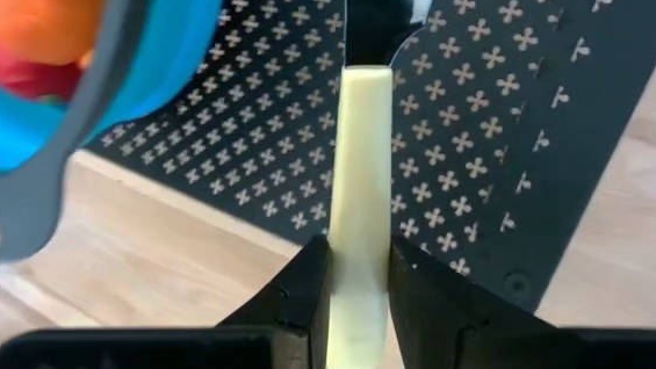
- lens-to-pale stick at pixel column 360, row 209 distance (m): 0.098
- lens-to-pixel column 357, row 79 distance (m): 0.099
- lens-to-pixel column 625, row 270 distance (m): 0.244
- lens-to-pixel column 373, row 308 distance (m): 0.102
